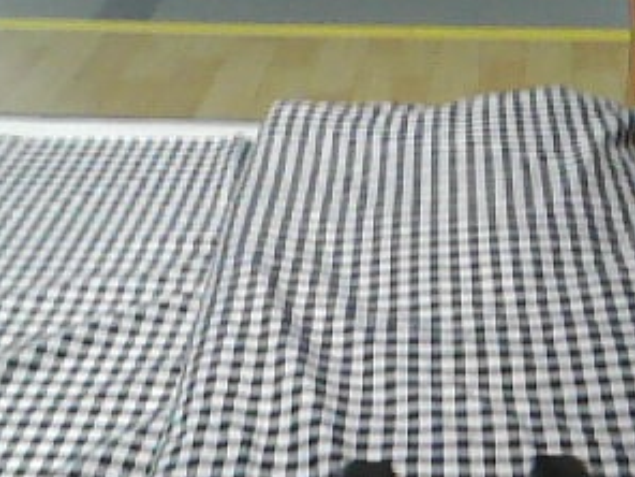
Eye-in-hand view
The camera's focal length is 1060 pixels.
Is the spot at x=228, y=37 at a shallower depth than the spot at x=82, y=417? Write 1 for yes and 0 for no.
0
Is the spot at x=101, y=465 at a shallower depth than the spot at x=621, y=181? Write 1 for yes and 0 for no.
1
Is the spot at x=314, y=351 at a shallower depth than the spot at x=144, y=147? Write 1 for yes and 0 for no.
1
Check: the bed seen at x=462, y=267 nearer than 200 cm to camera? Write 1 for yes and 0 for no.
1
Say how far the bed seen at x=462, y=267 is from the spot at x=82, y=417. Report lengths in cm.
approximately 39.5 cm
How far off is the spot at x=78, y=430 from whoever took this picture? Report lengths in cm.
approximately 103.6 cm
